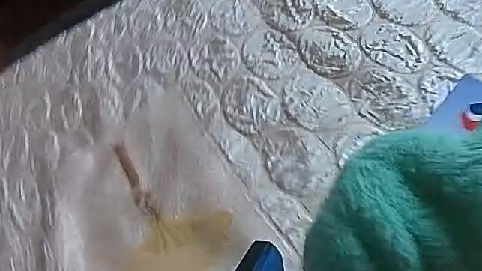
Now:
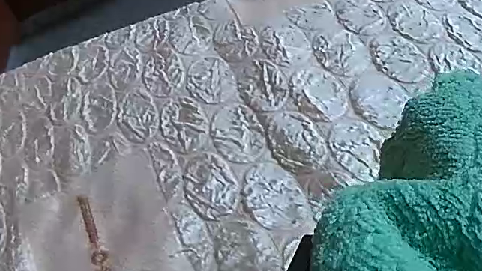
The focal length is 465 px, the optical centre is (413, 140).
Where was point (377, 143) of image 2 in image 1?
[408, 38]
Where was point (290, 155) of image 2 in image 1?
[325, 62]
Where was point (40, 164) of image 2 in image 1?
[70, 127]
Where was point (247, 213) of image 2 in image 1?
[291, 121]
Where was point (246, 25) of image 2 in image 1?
out of view
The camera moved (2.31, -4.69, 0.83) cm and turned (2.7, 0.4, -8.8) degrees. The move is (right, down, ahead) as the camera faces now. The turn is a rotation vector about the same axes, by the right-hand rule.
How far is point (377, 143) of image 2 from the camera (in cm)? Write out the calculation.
In image 1: (408, 38)
Lens distortion: small
Without the rotation = (408, 38) rotated by (-2.7, -0.4, 8.8) degrees = (419, 61)
Disparity in y = 61 − 143 = -82 px
Pixels from centre = 61 − 140 = -79 px
Depth = (focal length × move down − pixels from centre × move ahead) ÷ disparity = (465 × (-4.69) − (-79) × 0.83) ÷ (-82) = (-2180.85 − (-65.57)) ÷ (-82) = -2115.28 ÷ (-82) = 25.8 cm
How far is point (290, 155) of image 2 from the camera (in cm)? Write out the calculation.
In image 1: (325, 62)
Lens distortion: small
Without the rotation = (325, 62) rotated by (-2.7, -0.4, 8.8) degrees = (334, 72)
Disparity in y = 72 − 155 = -83 px
Pixels from centre = 72 − 140 = -68 px
Depth = (focal length × move down − pixels from centre × move ahead) ÷ disparity = (465 × (-4.69) − (-68) × 0.83) ÷ (-83) = (-2180.85 − (-56.44)) ÷ (-83) = -2124.41 ÷ (-83) = 25.6 cm
